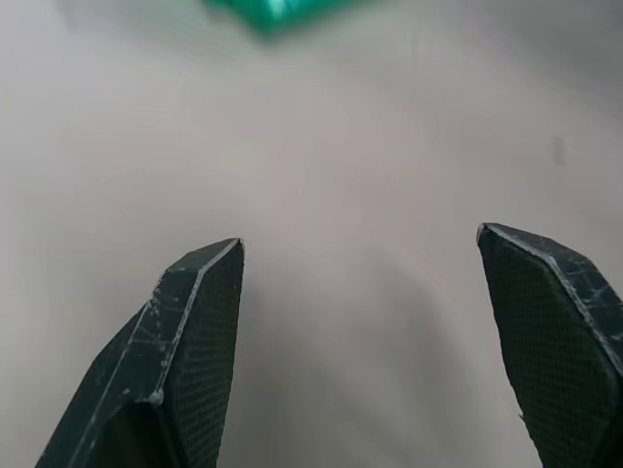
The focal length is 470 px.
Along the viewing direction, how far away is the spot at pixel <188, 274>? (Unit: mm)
Looks like 74 mm.
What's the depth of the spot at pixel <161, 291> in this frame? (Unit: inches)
Roughly 3 in.
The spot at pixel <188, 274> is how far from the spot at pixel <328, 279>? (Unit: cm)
That's roughly 6 cm.
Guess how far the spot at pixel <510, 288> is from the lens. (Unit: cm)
It's 9 cm away.
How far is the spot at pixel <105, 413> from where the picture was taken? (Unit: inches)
Roughly 2 in from the viewpoint.
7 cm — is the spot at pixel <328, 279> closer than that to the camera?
no
